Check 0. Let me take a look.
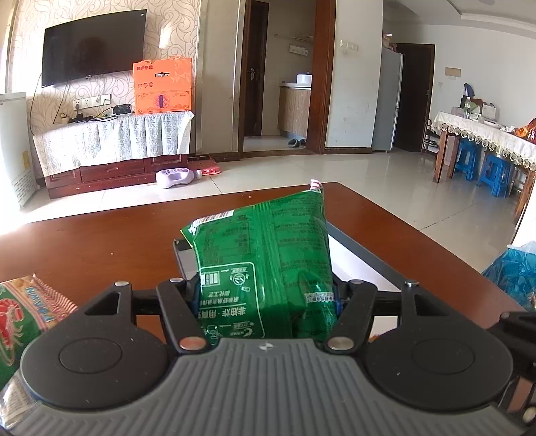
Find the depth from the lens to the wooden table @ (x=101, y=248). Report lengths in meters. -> 0.3 m.
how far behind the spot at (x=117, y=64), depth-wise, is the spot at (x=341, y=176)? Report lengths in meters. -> 0.6 m.
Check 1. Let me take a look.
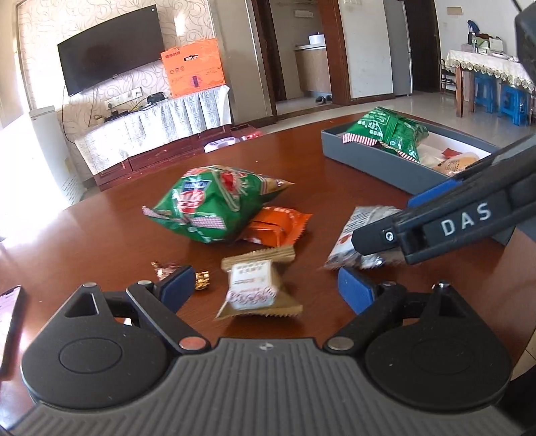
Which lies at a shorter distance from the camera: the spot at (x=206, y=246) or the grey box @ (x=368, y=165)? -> The spot at (x=206, y=246).
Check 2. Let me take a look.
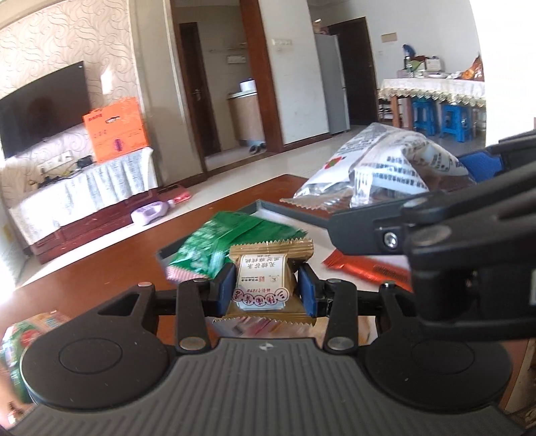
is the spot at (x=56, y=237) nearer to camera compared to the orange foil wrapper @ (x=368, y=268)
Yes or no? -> No.
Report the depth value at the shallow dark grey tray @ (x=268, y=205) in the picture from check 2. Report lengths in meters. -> 0.4 m.
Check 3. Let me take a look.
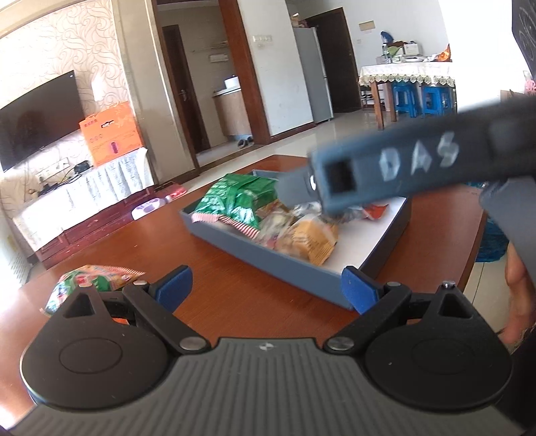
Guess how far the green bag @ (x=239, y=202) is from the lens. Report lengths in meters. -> 0.3 m.
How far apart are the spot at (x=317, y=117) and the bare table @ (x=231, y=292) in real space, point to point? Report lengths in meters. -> 3.5 m.
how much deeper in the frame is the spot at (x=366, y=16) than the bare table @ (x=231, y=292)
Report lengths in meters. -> 3.0 m.
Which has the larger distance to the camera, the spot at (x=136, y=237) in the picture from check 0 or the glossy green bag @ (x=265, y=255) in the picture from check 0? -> The spot at (x=136, y=237) in the picture from check 0.
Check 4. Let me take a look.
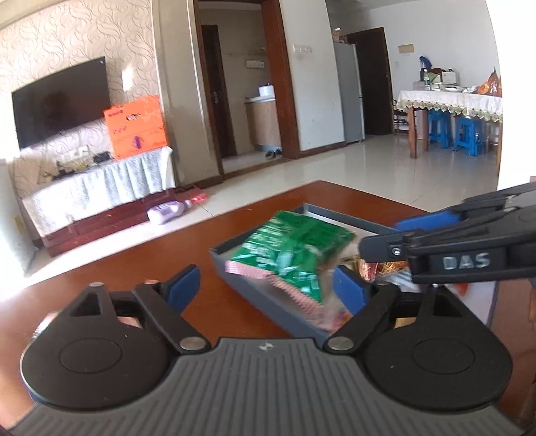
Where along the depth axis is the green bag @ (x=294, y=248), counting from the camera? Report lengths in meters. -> 0.2 m.
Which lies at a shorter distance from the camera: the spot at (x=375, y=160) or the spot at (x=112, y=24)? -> The spot at (x=112, y=24).
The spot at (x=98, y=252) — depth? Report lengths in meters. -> 1.4 m.
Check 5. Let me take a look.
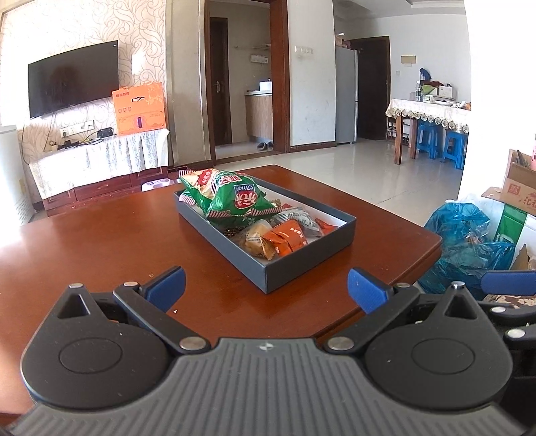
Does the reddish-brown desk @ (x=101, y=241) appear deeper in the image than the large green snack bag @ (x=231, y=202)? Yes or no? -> Yes.
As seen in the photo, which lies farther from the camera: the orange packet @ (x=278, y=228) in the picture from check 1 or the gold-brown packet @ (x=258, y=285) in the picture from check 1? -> The orange packet.
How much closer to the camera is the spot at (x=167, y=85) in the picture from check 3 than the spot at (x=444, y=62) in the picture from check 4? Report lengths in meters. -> 0.8 m.
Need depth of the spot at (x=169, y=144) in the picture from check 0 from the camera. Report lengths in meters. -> 1.6 m.
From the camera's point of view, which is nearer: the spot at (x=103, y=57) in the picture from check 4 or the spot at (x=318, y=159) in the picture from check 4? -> The spot at (x=103, y=57) in the picture from check 4.
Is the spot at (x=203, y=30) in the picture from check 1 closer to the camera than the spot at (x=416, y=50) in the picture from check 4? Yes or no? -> Yes.
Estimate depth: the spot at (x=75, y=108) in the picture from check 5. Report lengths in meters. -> 1.6 m.
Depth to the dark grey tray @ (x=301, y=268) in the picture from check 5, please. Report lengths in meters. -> 0.3 m.
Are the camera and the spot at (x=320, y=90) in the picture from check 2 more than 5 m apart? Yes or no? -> No.
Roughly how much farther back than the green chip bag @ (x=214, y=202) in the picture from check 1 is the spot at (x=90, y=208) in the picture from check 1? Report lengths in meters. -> 0.2 m.
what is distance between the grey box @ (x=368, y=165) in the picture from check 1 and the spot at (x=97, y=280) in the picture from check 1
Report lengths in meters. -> 0.4 m.
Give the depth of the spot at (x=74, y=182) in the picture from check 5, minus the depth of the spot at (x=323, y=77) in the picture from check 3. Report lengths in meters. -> -1.8 m.
